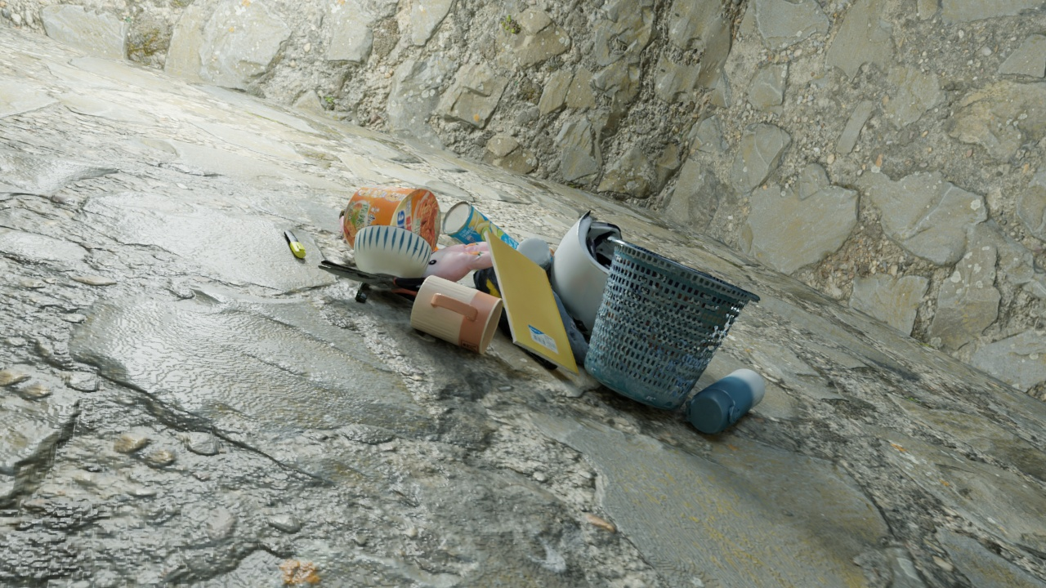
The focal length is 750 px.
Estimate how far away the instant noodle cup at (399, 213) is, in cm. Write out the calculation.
Opposite edges: (341, 215), (440, 220)
True size across the line of sight ≈ 17.1 cm
Apparent size = √((440 - 341)² + (220 - 215)²) = 99 px
Distance from the camera = focal length · true size / apparent size = 750 · 17.1 / 99 = 129.5 cm
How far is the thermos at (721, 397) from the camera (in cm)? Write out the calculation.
Opposite edges: (691, 424), (762, 376)
True size across the line of sight ≈ 12.6 cm
Apparent size = √((762 - 691)² + (424 - 376)²) = 86 px
Distance from the camera = focal length · true size / apparent size = 750 · 12.6 / 86 = 109.9 cm
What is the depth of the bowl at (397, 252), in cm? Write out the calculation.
Opposite edges: (353, 245), (430, 256)
True size across the line of sight ≈ 11.7 cm
Apparent size = √((430 - 353)² + (256 - 245)²) = 78 px
Distance from the camera = focal length · true size / apparent size = 750 · 11.7 / 78 = 112.5 cm
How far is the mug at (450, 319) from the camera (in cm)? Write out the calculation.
Opposite edges: (414, 298), (496, 328)
True size across the line of sight ≈ 11.9 cm
Apparent size = √((496 - 414)² + (328 - 298)²) = 87 px
Distance from the camera = focal length · true size / apparent size = 750 · 11.9 / 87 = 102.6 cm
